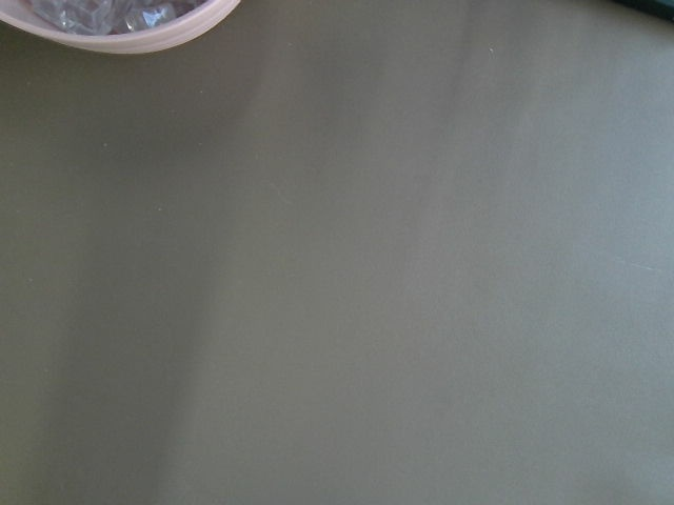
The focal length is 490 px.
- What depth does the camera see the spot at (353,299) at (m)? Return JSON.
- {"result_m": 0.360}
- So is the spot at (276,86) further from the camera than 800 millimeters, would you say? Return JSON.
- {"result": false}
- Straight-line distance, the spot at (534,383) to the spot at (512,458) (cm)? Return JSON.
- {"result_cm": 6.1}
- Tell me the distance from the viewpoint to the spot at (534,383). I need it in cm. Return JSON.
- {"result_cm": 37.5}
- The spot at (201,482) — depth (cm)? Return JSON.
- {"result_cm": 35.6}
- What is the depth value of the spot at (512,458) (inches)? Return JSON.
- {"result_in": 14.8}
